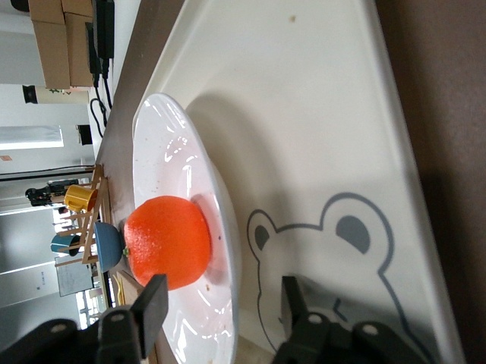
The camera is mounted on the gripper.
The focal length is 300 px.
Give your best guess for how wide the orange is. 6.2 centimetres
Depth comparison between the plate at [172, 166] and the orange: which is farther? the plate
